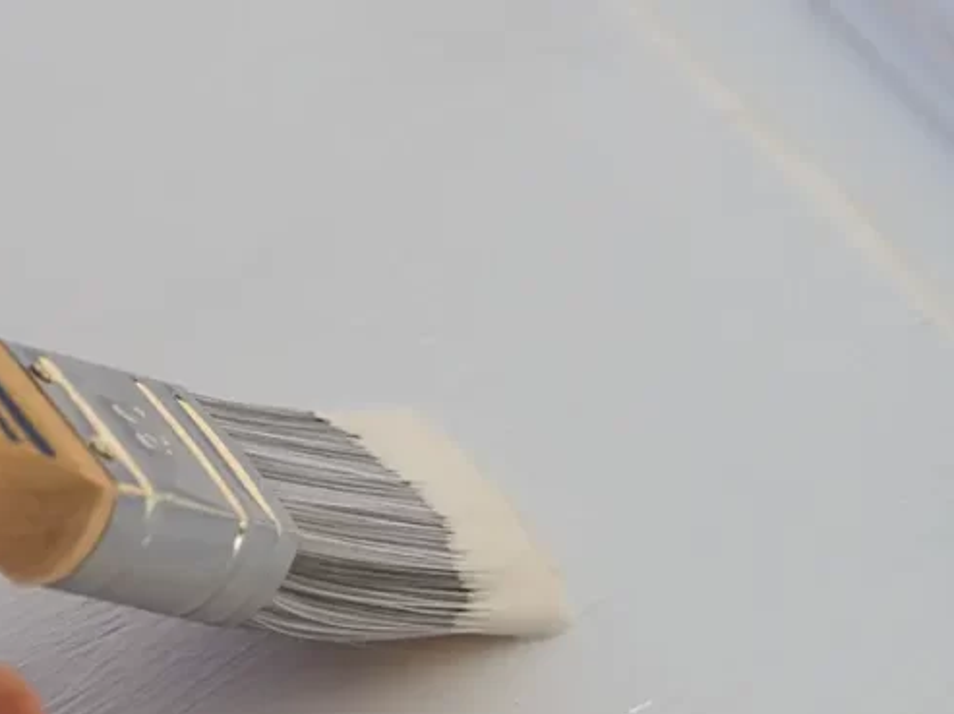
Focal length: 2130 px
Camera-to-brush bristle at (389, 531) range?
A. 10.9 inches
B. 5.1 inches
A
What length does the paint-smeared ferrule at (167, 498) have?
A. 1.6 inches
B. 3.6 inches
A
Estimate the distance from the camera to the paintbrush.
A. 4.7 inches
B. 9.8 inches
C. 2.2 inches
B
